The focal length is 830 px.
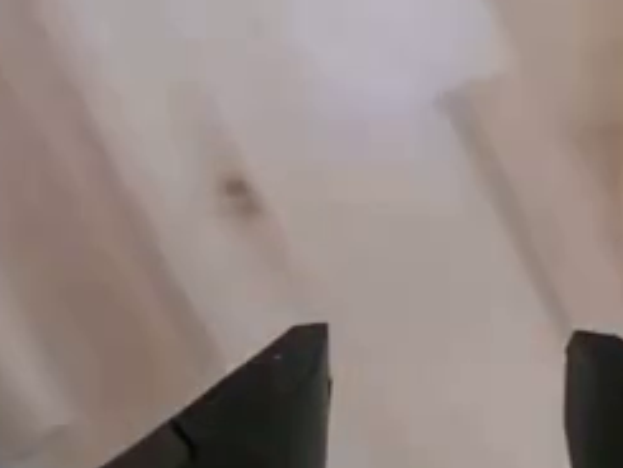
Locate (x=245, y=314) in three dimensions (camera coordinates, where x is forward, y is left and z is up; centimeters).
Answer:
(19.6, 1.5, -1.9)

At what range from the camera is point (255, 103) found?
193 mm

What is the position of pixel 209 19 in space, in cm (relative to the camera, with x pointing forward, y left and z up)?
(19.1, 2.3, 4.9)

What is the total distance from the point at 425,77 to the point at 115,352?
0.316ft

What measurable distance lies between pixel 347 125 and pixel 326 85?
11 mm

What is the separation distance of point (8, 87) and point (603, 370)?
0.148m

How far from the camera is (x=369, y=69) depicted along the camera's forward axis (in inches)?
7.65

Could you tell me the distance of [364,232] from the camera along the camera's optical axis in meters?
0.197

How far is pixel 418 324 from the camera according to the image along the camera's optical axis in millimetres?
199

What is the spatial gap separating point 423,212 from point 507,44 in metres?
0.045

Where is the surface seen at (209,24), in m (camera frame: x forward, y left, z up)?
(0.191, 0.023, 0.048)

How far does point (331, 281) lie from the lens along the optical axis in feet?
0.646

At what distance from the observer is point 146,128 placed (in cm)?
19.1

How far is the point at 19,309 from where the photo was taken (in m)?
0.192

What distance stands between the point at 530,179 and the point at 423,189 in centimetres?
2.7

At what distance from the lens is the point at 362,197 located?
0.643 ft

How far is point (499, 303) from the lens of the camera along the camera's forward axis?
0.200 metres
